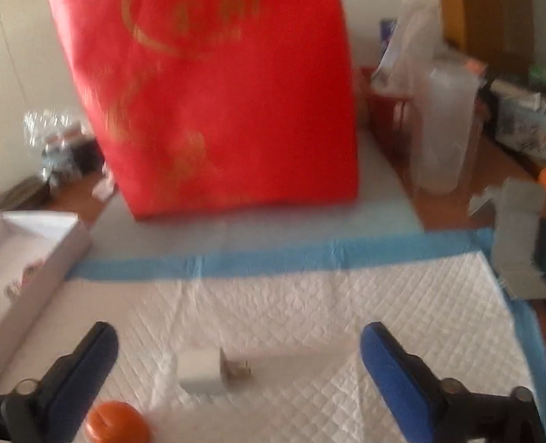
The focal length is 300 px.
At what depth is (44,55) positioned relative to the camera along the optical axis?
537mm

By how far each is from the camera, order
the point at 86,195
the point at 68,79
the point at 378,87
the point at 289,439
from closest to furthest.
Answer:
the point at 289,439 < the point at 378,87 < the point at 86,195 < the point at 68,79

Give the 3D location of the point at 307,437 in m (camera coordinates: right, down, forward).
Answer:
(0.024, 0.127, 0.141)

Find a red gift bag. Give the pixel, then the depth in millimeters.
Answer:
[213,89], 224 millimeters

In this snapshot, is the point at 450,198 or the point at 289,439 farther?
the point at 450,198

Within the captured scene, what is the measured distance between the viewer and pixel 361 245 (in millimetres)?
261

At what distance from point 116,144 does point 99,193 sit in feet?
0.602

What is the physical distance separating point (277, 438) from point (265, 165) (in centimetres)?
21.7

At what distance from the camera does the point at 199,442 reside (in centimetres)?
14.2

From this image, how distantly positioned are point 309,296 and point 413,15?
40.7cm

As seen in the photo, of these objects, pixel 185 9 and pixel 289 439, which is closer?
pixel 289 439

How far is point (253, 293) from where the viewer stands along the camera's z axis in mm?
236

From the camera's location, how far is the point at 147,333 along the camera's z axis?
212mm

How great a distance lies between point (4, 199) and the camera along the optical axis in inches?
16.54

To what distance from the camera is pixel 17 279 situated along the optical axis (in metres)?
0.274

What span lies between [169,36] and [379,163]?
0.296 m

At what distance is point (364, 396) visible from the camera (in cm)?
15.8

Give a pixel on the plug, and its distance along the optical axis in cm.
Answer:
(204, 373), 15.8 cm

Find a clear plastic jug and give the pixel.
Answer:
(442,123)

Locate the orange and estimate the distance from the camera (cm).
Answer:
(119, 430), 12.4 cm

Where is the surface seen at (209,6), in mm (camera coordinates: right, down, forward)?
(-43, -167, 180)
